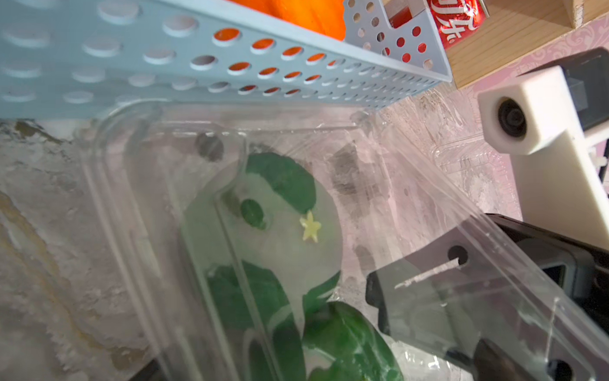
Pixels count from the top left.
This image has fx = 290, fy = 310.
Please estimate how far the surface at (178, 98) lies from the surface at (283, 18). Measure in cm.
6.0cm.

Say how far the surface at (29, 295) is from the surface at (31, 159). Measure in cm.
4.4cm.

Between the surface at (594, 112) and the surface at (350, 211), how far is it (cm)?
15.3cm.

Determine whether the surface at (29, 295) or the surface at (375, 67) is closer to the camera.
The surface at (29, 295).

